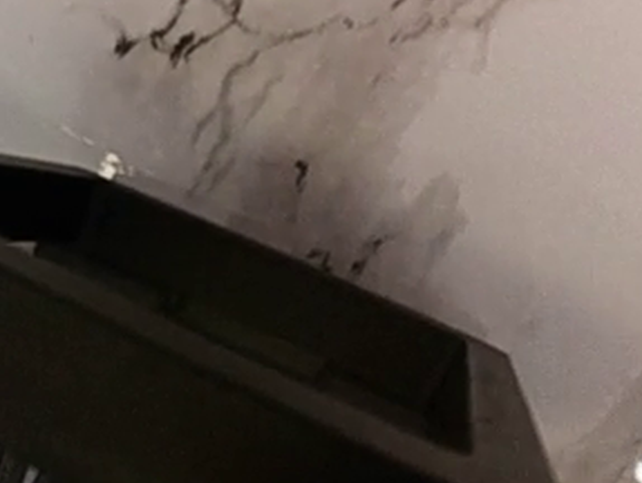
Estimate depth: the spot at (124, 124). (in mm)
118 mm
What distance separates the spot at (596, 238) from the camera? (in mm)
106 mm
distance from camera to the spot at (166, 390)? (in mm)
40 mm
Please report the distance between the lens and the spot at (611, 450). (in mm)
105 mm
